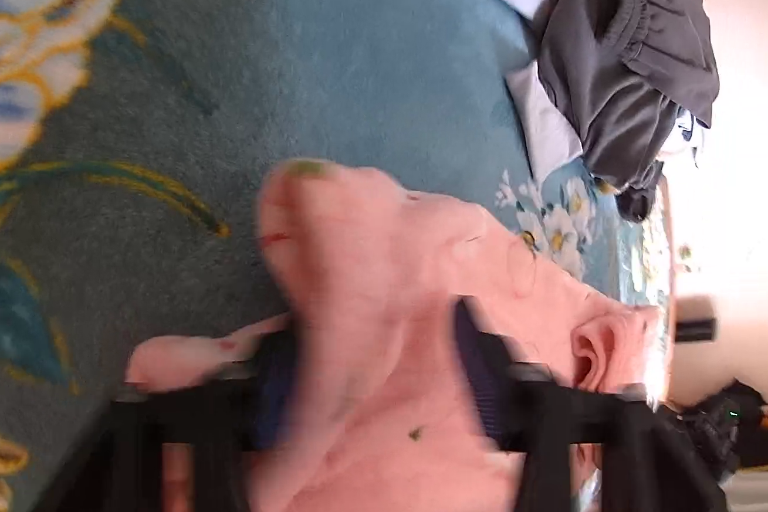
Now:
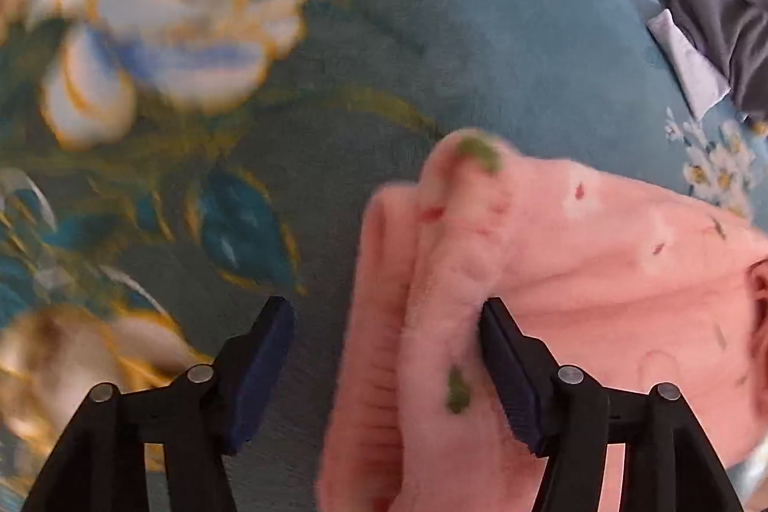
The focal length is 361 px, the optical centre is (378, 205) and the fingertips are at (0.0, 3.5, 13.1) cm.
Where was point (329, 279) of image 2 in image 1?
[96, 381]
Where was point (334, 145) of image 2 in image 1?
[97, 234]
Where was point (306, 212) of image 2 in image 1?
[72, 310]
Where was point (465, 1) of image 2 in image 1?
[286, 40]
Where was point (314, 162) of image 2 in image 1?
[77, 254]
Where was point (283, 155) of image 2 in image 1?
[47, 243]
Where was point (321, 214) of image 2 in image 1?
[86, 313]
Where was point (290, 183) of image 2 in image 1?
[55, 278]
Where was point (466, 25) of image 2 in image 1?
[276, 74]
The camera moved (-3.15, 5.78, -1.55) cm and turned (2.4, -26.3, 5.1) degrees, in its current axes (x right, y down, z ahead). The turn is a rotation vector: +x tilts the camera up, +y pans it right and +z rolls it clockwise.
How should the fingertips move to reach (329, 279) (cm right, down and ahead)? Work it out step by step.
Same point in image 1: (96, 381)
Lens distortion: too large to triangulate
Depth ≈ 16.9 cm
Right of the camera = (x - centre x) * depth / focal length = (329 - 378) * 16.9 / 361 = -2.3 cm
Down from the camera = (y - centre y) * depth / focal length = (279 - 205) * 16.9 / 361 = 3.5 cm
Offset = (right, down, depth) - fingertips = (-2.3, 3.5, 16.9) - (0.0, 3.5, 13.1) = (-2.3, 0.0, 3.8) cm
Between the fingers? no
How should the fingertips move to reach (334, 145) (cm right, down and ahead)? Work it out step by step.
Same point in image 1: (97, 234)
Lens distortion: large, but it mostly cancels out here
Corrected for the turn = (97, 234) rotated by (-2.4, 26.3, -5.1) degrees = (306, 256)
Disparity in y = 256 - 145 = 111 px
Pixels from centre = 256 - 205 = 51 px
Depth = (focal length * move down - pixels from centre * move ahead) / disparity = (361 * 5.78 - 51 * (-1.55)) / 111 = (2086.58 - (-79.05)) / 111 = 2165.63 / 111 = 19.5 cm
Right of the camera = (x - centre x) * depth / focal length = (334 - 378) * 19.5 / 361 = -2.4 cm
Down from the camera = (y - centre y) * depth / focal length = (145 - 205) * 19.5 / 361 = -3.2 cm
Offset = (right, down, depth) - fingertips = (-2.4, -3.2, 19.5) - (0.0, 3.5, 13.1) = (-2.4, -6.7, 6.4) cm
Between the fingers? no
